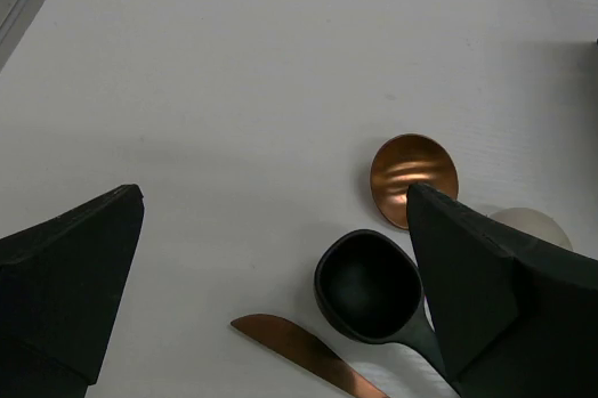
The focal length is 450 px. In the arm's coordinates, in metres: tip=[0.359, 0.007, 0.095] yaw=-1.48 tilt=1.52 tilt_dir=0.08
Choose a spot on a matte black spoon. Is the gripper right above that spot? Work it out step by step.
Matte black spoon: pixel (368, 284)
Spot straight below the gripper: (268, 280)
Error right in the image ≈ 0.046 m
Error up in the image ≈ -0.006 m
Image right, in the arm's axes = (cos(yaw), sin(yaw)) = (cos(-1.48), sin(-1.48)) = (0.091, -0.996)
Image up, in the arm's axes = (-sin(yaw), cos(yaw)) = (0.996, 0.091)
Move = error right × image right + error up × image up = 0.046 × (0.091, -0.996) + (-0.006) × (0.996, 0.091) = (-0.002, -0.046) m
New position = tip + move = (0.359, 0.007) + (-0.002, -0.046) = (0.357, -0.039) m
Length of the move = √((-0.002)² + (-0.046)²) = 0.046 m
Lined up (within 0.02 m)? 0.046 ≥ 0.02, so no
